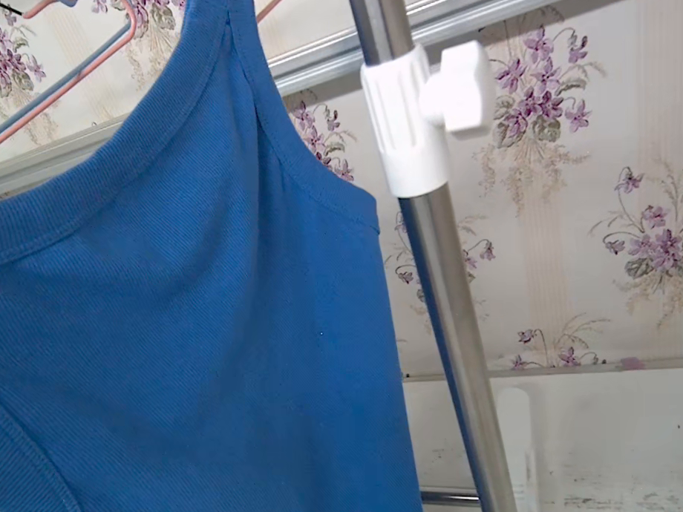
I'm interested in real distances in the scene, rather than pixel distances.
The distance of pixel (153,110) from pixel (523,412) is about 0.438 m.
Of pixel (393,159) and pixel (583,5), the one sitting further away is pixel (583,5).
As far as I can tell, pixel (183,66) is 0.241 m from the camera.
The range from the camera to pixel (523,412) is 0.506 m.
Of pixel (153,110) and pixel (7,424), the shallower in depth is pixel (7,424).
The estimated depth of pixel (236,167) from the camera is 0.256 m.
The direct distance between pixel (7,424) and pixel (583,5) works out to 0.497 m.
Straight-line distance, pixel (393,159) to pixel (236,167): 0.088 m.
